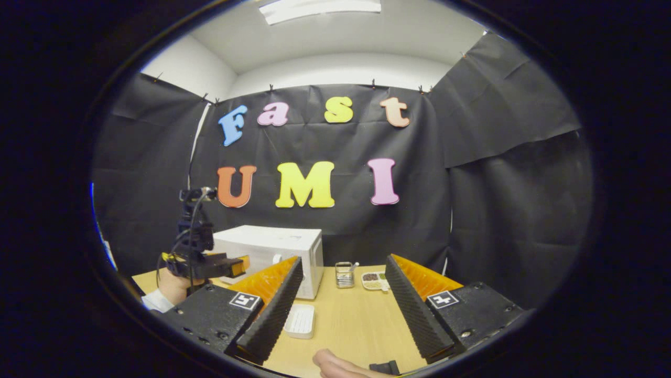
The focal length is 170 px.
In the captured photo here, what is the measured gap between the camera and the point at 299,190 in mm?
966

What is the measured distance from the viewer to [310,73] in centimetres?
125.8

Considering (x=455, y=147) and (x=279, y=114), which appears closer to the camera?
(x=455, y=147)

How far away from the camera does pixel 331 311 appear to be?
42.4cm

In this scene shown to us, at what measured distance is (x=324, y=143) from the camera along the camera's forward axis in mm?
1000

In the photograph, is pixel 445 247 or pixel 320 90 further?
pixel 320 90

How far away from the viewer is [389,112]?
1.00 meters

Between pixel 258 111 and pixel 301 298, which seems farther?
pixel 258 111

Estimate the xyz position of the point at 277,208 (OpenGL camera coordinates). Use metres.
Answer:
(-0.364, -0.114, -0.952)

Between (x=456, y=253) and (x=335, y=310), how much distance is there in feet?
2.62

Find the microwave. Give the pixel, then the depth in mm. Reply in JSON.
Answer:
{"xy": [272, 252], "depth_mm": 495}

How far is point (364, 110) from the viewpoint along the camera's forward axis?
1.02 meters

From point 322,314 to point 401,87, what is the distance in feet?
5.39

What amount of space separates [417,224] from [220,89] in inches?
100.45

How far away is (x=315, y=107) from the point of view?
1031 millimetres

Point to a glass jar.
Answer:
(344, 275)

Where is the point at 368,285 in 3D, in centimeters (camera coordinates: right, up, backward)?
(12.0, -43.2, -57.5)

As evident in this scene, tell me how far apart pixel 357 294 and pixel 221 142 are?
135.9cm

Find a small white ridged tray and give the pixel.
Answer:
(300, 321)

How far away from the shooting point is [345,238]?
0.93 metres
